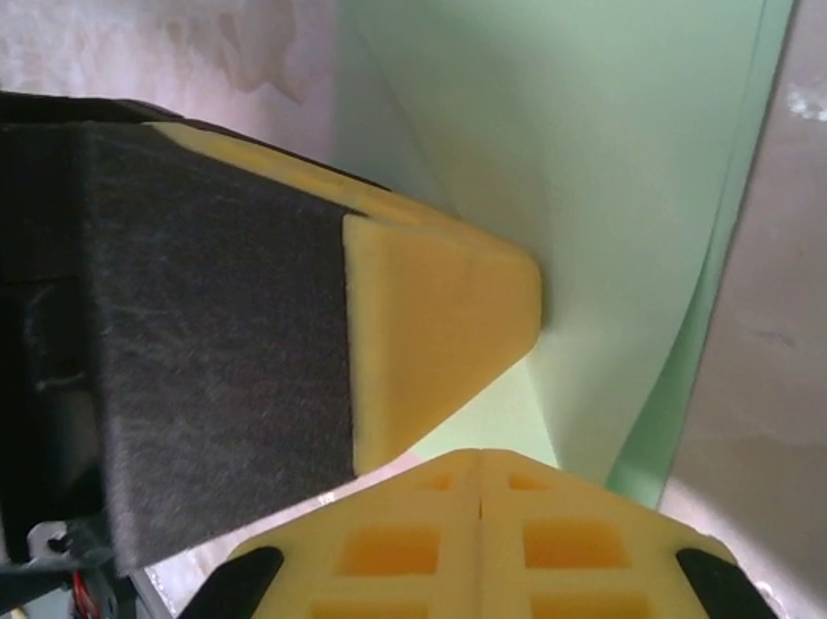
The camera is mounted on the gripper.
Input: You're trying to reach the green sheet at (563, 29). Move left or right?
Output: Right, judging by the image.
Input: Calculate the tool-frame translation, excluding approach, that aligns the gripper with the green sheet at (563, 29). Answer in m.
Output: Move 0.012 meters to the right and 0.061 meters up.
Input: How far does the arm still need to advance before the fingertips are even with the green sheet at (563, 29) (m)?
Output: The green sheet at (563, 29) is 0.033 meters ahead.
